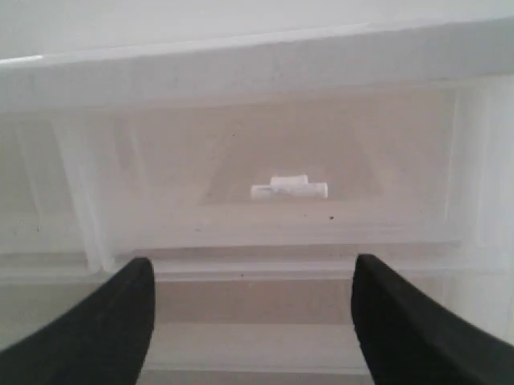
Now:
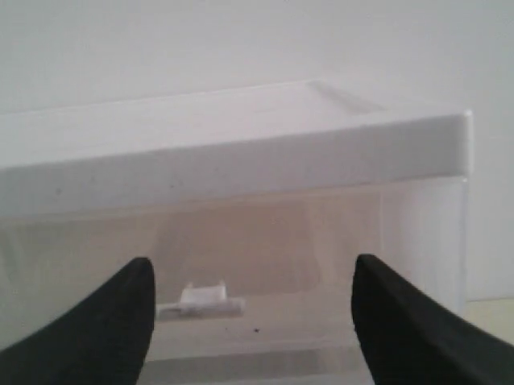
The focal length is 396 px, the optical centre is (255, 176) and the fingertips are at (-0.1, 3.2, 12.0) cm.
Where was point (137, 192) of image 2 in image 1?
[241, 83]
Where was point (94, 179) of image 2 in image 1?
[205, 68]
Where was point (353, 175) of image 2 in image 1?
[434, 72]
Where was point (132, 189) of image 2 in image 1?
[237, 79]
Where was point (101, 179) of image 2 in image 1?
[211, 69]
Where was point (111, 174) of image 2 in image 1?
[220, 65]
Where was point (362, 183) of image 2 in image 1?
[441, 79]
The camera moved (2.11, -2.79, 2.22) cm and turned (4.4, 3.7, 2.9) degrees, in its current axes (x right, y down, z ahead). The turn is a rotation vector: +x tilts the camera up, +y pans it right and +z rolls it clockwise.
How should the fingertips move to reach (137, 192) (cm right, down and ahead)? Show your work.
Same point in image 1: (241, 83)
Lens distortion: small
Corrected for the turn = (241, 83) rotated by (-4.4, -3.7, -2.9) degrees = (212, 116)
Disparity in y = 116 - 192 = -76 px
Pixels from centre = 116 - 176 = -60 px
Depth = (focal length * move down - pixels from centre * move ahead) / disparity = (396 * (-2.79) - (-60) * 2.22) / (-76) = (-1104.84 - (-133.2)) / (-76) = -971.64 / (-76) = 12.8 cm
Right of the camera = (x - centre x) * depth / focal length = (137 - 255) * 12.8 / 396 = -3.8 cm
Down from the camera = (y - centre y) * depth / focal length = (192 - 176) * 12.8 / 396 = 0.5 cm
From the fingertips = (right, down, depth) - fingertips = (-3.8, 0.5, 12.8) - (-0.1, 3.2, 12.0) = (-3.7, -2.7, 0.8) cm
Between the fingers? no
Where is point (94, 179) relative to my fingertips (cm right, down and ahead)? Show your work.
Same point in image 1: (205, 68)
Lens distortion: small
Corrected for the turn = (205, 68) rotated by (-4.4, -3.7, -2.9) degrees = (175, 102)
Disparity in x = 175 - 94 = 81 px
Pixels from centre = 175 - 255 = -80 px
Depth = (focal length * move right - pixels from centre * move ahead) / disparity = (396 * 2.11 - (-80) * 2.22) / 81 = (835.56 - (-177.6)) / 81 = 1013.16 / 81 = 12.5 cm
Right of the camera = (x - centre x) * depth / focal length = (94 - 255) * 12.5 / 396 = -5.1 cm
Down from the camera = (y - centre y) * depth / focal length = (179 - 176) * 12.5 / 396 = 0.1 cm
From the fingertips = (right, down, depth) - fingertips = (-5.1, 0.1, 12.5) - (-0.1, 3.2, 12.0) = (-5.0, -3.1, 0.5) cm
Between the fingers? no
